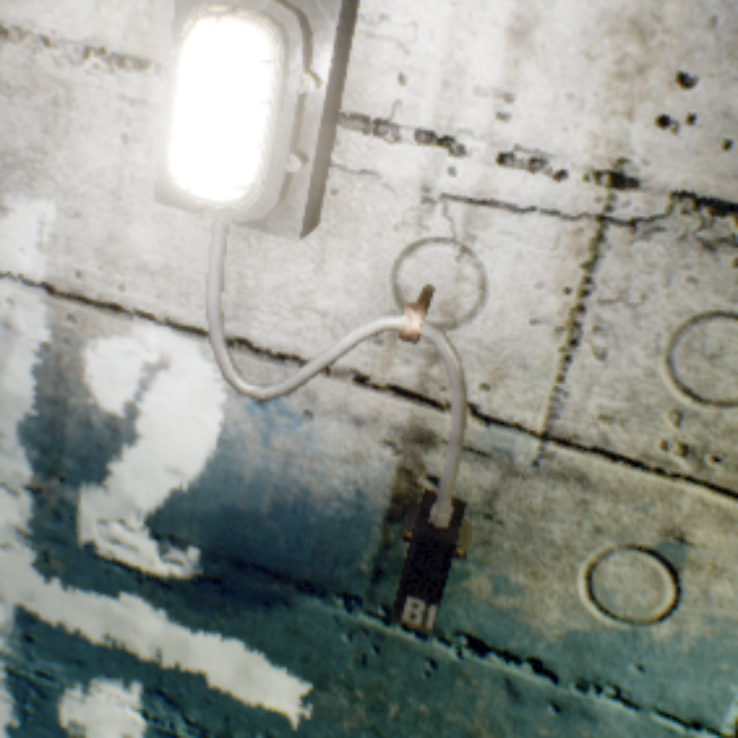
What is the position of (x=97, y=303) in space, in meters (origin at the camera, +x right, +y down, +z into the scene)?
(-0.37, -0.10, 1.13)

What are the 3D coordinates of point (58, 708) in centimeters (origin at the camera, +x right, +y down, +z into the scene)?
(-50, 53, 148)

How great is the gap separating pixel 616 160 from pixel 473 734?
0.84m

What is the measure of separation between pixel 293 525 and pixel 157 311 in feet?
1.15

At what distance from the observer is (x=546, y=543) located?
112 cm

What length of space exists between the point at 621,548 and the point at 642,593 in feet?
0.22

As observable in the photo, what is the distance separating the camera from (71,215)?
1.08 meters

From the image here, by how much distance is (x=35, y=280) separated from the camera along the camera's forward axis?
1.14 metres

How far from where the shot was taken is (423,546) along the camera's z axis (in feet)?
3.37

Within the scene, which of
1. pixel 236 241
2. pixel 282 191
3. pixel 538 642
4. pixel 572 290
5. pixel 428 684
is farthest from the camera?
pixel 428 684

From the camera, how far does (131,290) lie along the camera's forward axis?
1.11 meters

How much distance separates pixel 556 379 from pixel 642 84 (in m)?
0.36

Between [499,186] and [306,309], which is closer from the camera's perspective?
[499,186]

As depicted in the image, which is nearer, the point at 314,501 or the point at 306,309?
the point at 306,309

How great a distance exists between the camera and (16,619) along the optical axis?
1422mm

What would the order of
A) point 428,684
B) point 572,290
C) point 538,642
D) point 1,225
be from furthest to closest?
point 428,684, point 538,642, point 1,225, point 572,290

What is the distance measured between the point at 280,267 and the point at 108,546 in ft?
1.78

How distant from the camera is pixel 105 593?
4.43ft

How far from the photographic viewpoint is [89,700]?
1454 millimetres

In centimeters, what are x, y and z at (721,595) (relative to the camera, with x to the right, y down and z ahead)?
(43, 27, 109)

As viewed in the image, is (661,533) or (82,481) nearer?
(661,533)

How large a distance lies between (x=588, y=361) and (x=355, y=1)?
49cm

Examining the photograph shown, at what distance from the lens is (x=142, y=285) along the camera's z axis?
3.62 feet
